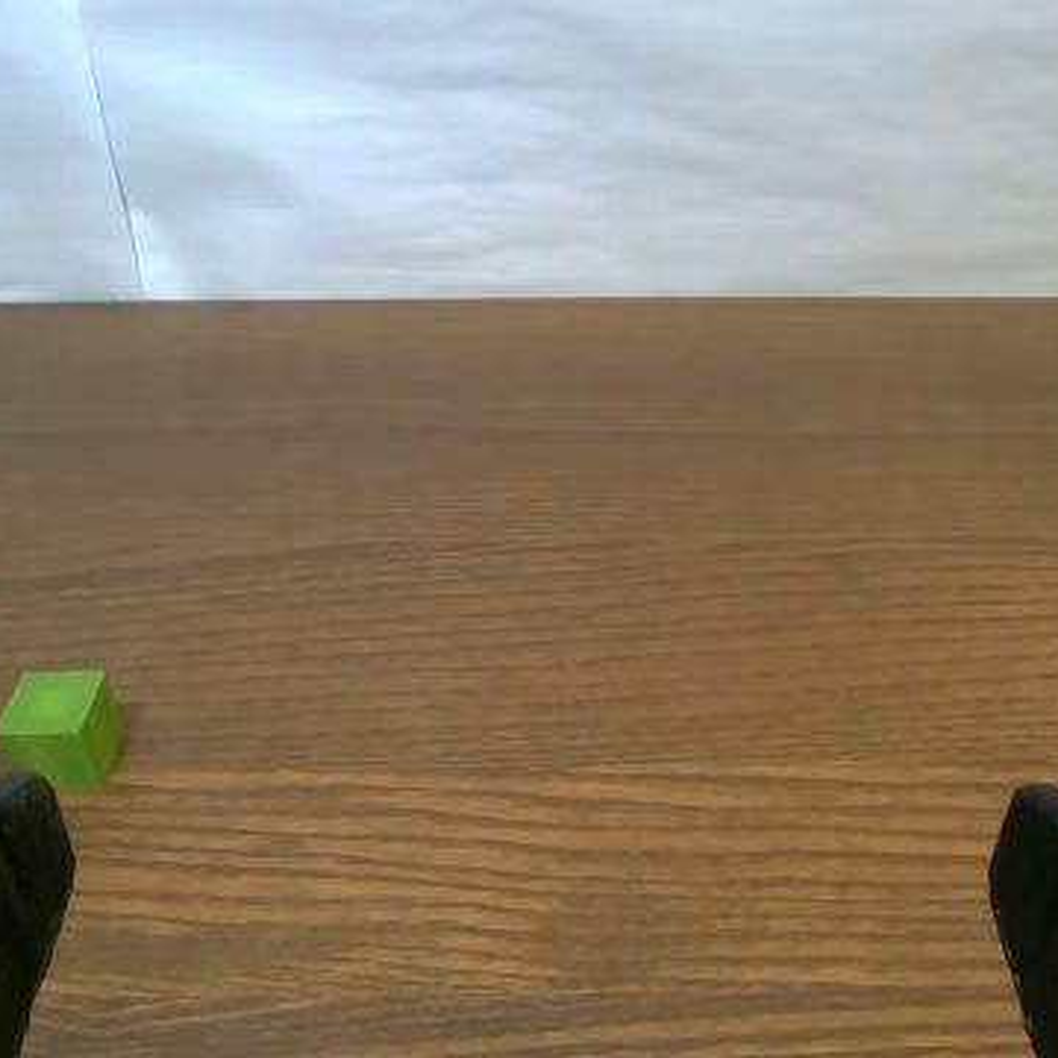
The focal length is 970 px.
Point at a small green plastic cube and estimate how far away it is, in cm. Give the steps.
Location: (63, 718)
Endpoints: (13, 697), (118, 750)
Size in pixels = √((118 − 13)² + (750 − 697)²) = 118 px
Real size ≈ 3.6 cm
Depth = focal length × real size / size in pixels = 970 × 3.6 / 118 = 29.6 cm
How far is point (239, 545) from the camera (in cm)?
40.5
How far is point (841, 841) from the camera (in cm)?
28.4
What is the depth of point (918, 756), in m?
0.31
